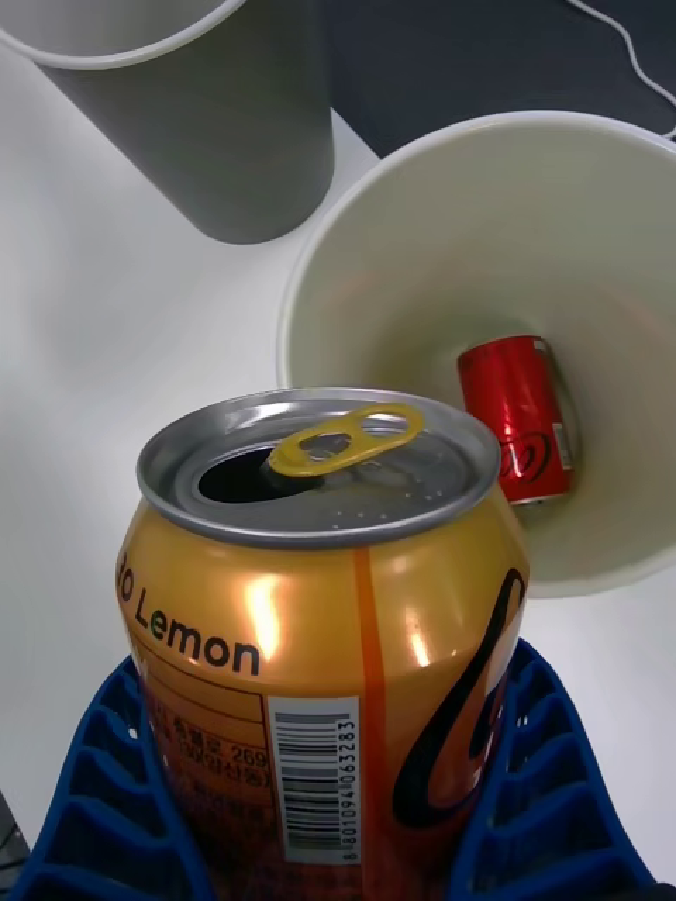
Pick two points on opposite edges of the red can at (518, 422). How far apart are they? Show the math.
Real size ≈ 11.9 cm
Edges: (499, 340), (537, 502)
Apparent size = √((537 − 499)² + (502 − 340)²) = 166 px
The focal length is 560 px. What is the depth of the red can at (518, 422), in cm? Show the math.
Depth = focal length × real size / apparent size = 560 × 11.9 / 166 = 40.1 cm
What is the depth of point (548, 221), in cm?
29.4
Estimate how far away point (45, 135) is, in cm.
59.1
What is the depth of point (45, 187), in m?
0.580
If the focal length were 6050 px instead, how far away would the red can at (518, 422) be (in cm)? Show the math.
Depth = focal length × real size / apparent size = 6050 × 11.9 / 166 = 433.7 cm
